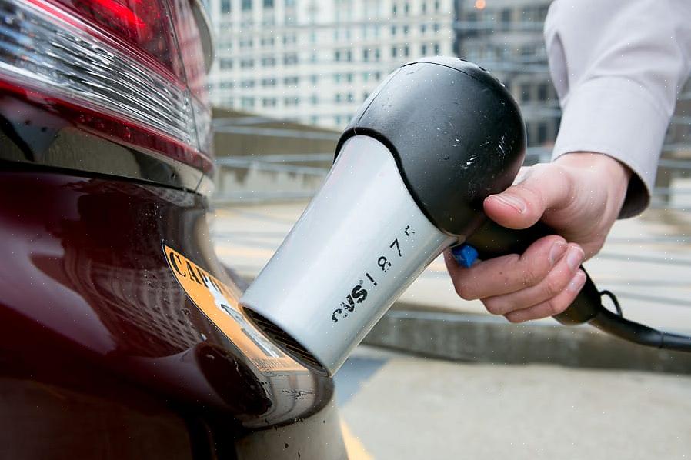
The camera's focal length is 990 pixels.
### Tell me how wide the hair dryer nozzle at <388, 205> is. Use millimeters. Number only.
76

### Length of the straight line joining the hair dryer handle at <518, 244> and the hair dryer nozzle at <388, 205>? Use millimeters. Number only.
143

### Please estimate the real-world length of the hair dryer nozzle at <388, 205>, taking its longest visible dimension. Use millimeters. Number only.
192

